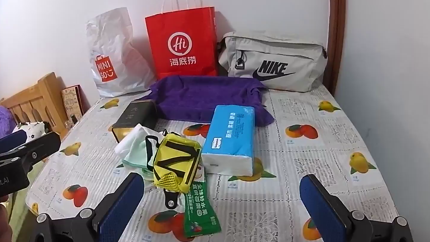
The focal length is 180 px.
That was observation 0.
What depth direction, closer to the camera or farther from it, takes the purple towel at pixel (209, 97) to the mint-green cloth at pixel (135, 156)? closer
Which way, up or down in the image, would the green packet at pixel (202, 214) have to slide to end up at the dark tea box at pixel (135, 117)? up
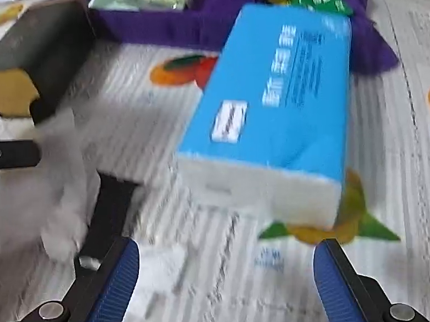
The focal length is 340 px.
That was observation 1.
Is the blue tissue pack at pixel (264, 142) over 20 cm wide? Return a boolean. false
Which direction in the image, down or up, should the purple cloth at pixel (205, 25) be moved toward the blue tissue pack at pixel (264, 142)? down
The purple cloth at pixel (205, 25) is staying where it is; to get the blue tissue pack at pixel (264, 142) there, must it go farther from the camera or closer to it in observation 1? farther
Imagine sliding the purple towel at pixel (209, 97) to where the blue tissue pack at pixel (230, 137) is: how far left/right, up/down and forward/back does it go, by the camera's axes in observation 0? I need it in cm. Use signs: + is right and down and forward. 5.4, 10.1, -23.4
